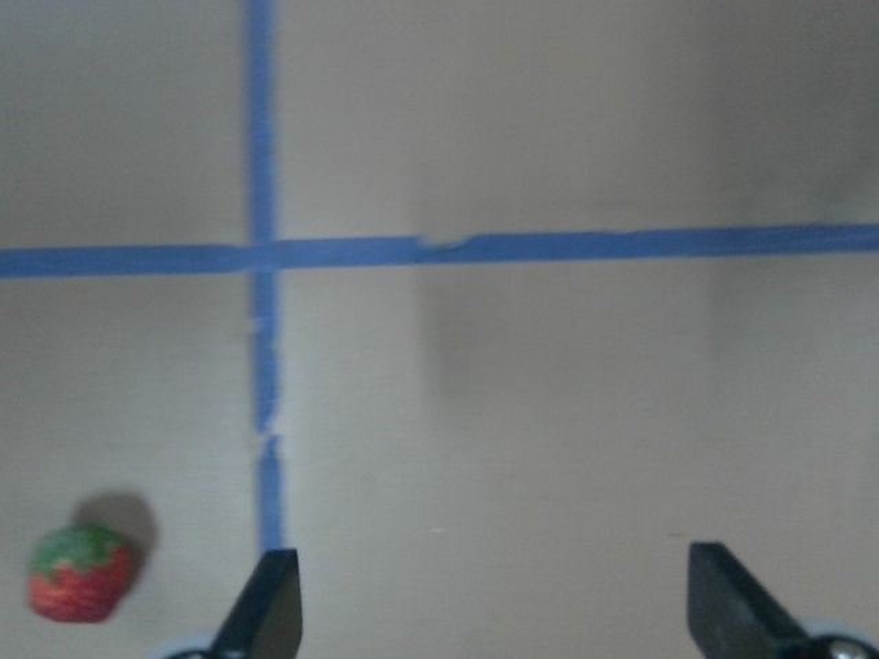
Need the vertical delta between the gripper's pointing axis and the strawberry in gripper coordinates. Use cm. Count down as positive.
2.7
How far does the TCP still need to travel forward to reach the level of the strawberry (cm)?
4.3
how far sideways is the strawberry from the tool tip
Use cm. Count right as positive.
-13.0
